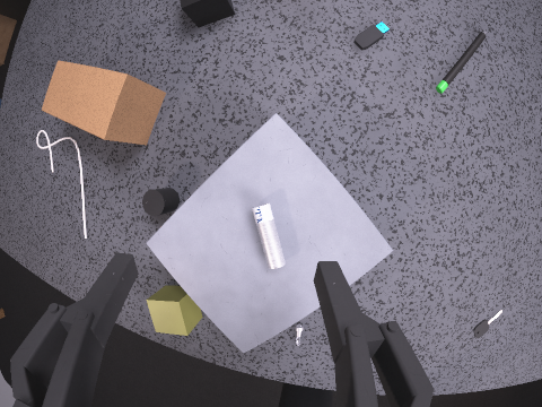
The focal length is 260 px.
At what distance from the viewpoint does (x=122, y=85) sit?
0.201 meters

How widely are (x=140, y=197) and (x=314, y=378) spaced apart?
0.326 m

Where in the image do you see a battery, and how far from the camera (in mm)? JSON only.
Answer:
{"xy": [269, 235], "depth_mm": 195}

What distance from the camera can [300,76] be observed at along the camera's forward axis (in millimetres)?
251

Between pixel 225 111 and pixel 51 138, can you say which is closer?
pixel 225 111

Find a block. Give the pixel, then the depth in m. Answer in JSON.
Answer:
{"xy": [173, 311], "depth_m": 0.255}

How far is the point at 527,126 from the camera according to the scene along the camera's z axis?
21.0 centimetres

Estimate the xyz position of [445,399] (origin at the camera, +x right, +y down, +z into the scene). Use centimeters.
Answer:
(111.0, 117.7, 102.5)

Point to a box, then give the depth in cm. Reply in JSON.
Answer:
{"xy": [230, 244], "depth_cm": 21.5}

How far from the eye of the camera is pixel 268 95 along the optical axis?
0.258 m

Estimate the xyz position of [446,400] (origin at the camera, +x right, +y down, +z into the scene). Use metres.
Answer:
(1.126, 1.192, 1.024)

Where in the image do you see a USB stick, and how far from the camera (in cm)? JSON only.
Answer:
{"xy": [370, 35], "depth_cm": 22.5}

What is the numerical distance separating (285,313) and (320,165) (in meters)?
0.129

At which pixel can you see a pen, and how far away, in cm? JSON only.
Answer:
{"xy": [461, 62], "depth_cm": 21.1}

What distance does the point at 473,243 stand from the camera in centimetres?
24.1

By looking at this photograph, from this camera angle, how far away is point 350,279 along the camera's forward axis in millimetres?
203

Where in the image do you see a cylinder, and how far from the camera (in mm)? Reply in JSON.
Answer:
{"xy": [160, 201], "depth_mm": 253}

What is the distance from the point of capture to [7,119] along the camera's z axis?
33.4 cm

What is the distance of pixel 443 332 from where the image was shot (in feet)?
0.842

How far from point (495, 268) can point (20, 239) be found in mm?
810

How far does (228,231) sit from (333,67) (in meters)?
0.198

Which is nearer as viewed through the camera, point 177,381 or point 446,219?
point 446,219
